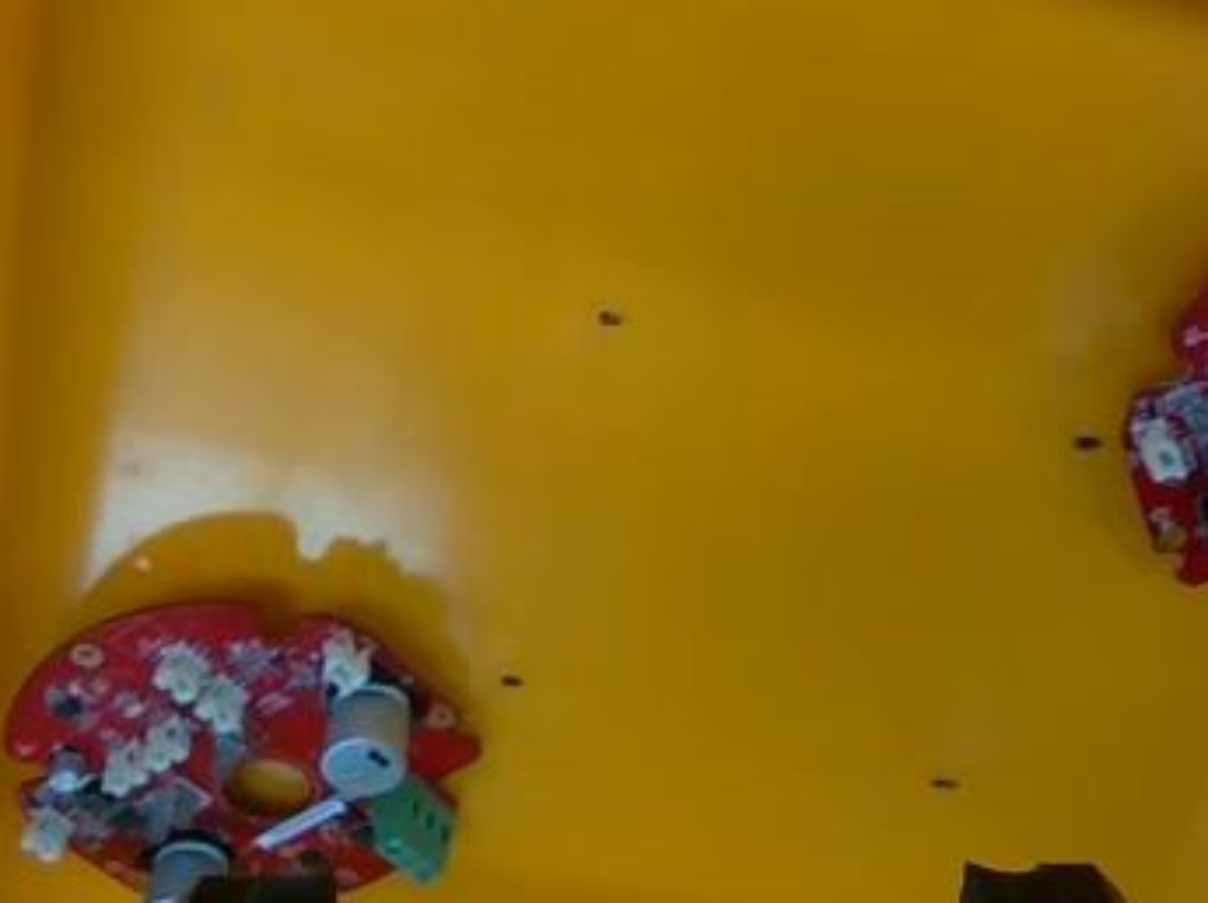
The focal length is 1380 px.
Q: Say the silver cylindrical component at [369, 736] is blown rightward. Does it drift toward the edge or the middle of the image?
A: the middle
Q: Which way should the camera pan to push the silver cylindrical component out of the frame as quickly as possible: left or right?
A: right
